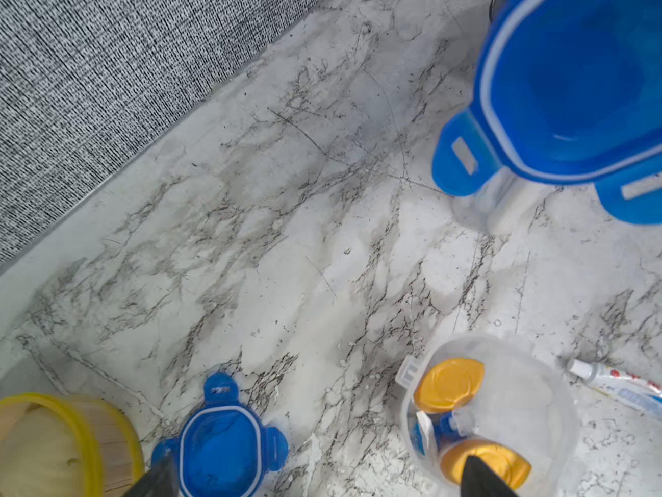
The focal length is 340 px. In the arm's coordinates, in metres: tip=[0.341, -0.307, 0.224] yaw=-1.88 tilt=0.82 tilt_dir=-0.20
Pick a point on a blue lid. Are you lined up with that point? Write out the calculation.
Blue lid: pixel (224, 450)
Where the gripper would land if lowered vertically: (340, 429)
Offset right in the picture ~ -0.102 m
Offset up in the picture ~ -0.017 m
Picture right, in the arm's axes = (cos(yaw), sin(yaw)) = (cos(-1.88), sin(-1.88)) = (-0.304, -0.953)
Picture up, in the arm's axes = (-sin(yaw), cos(yaw)) = (0.953, -0.304)
Move = offset right * picture right + offset up * picture up = -0.102 * (-0.304, -0.953) + (-0.017) * (0.953, -0.304) = (0.015, 0.102) m
New position = tip + move = (0.341, -0.307) + (0.015, 0.102) = (0.356, -0.205) m
Distance to move = sqrt(0.015**2 + 0.102**2) = 0.103 m
Lined up (within 0.02 m)? 0.103 >= 0.02, so no
